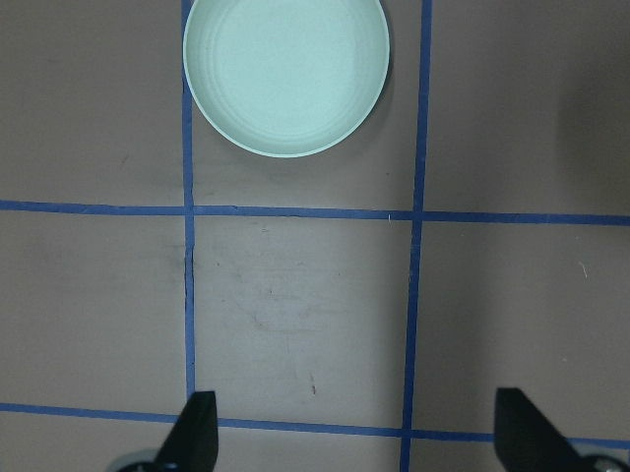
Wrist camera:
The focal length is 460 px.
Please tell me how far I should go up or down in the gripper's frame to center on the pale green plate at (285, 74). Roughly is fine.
Jog 19cm up.
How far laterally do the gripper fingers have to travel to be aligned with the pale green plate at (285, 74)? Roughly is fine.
Probably 4cm to the left.
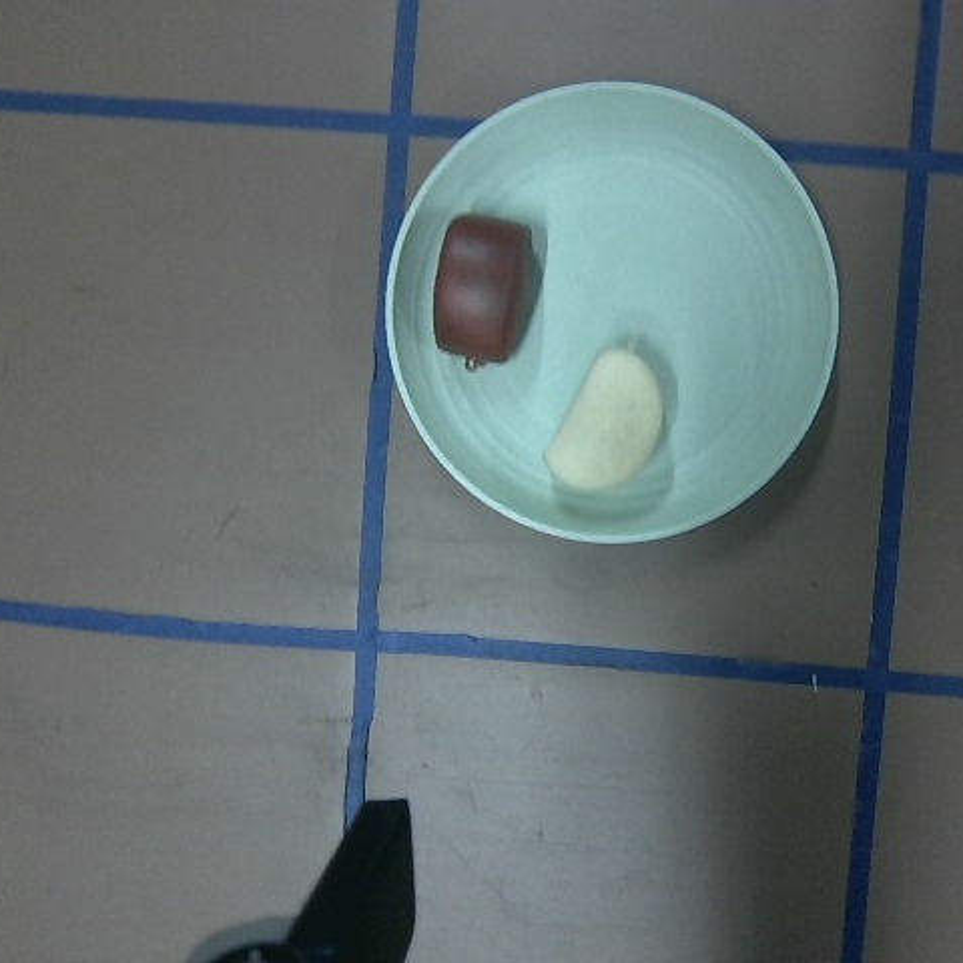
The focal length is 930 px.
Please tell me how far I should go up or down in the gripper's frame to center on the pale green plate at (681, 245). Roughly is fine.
Jog 14cm up.
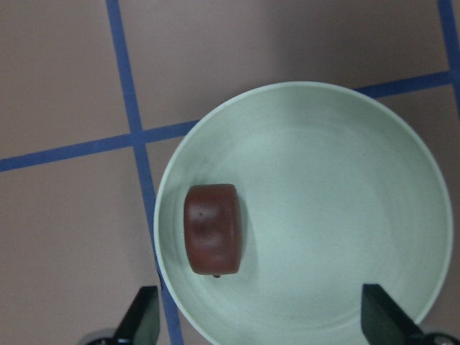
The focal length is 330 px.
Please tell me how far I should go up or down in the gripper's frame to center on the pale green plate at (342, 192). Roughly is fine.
Jog 4cm up.
